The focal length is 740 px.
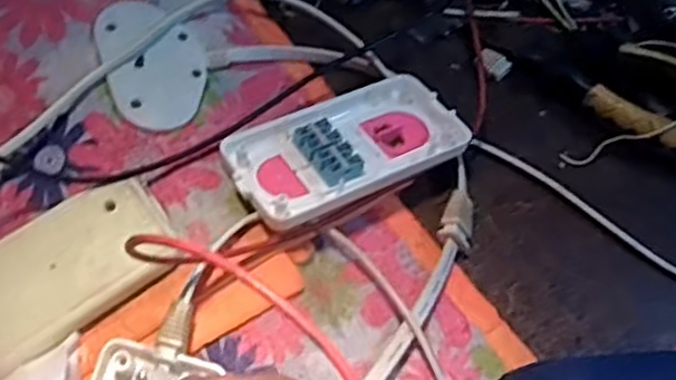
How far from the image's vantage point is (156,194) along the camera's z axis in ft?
1.184

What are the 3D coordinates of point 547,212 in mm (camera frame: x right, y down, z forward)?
(112, 12, 411)

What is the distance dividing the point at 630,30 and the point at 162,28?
0.281 meters

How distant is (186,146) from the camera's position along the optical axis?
1.223ft

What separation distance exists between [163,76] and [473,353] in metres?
0.213

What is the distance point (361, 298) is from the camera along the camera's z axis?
1.220 ft

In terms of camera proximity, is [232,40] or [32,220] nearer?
[32,220]

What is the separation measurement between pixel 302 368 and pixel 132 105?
159 mm

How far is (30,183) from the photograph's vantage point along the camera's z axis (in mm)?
362

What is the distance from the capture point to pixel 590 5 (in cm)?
47.1

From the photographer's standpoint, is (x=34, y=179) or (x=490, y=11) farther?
(x=490, y=11)

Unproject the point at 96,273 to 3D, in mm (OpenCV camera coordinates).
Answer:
(-112, 39, 332)

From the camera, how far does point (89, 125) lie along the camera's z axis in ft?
1.219

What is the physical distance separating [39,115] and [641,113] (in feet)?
1.052

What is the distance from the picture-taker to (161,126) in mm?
376

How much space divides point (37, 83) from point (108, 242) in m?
0.107

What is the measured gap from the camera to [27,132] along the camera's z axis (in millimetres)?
372

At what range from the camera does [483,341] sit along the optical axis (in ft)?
1.216

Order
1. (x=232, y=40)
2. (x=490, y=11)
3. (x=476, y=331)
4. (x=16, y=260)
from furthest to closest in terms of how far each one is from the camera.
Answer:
(x=490, y=11)
(x=232, y=40)
(x=476, y=331)
(x=16, y=260)

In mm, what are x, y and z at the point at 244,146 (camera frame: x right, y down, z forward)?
(-48, -22, 375)

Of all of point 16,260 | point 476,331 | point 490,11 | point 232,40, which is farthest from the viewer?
point 490,11

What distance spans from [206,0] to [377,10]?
10.6 centimetres

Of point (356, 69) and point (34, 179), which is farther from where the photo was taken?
point (356, 69)
